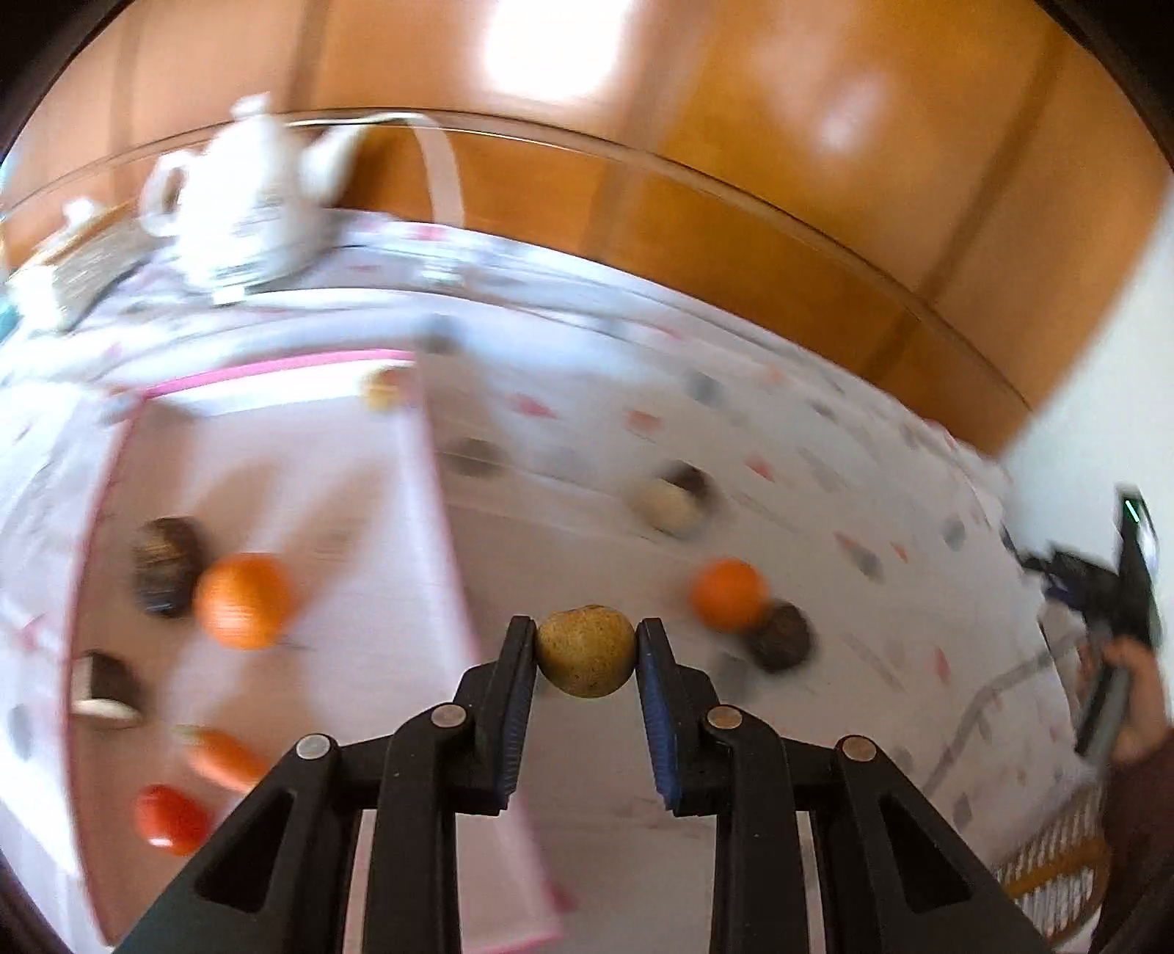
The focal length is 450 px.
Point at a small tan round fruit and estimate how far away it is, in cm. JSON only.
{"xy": [585, 650], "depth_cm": 10.6}
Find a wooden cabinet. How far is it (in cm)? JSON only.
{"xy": [734, 147], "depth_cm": 31.3}
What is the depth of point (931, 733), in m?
0.22
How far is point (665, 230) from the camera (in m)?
0.40
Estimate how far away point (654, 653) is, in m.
0.10
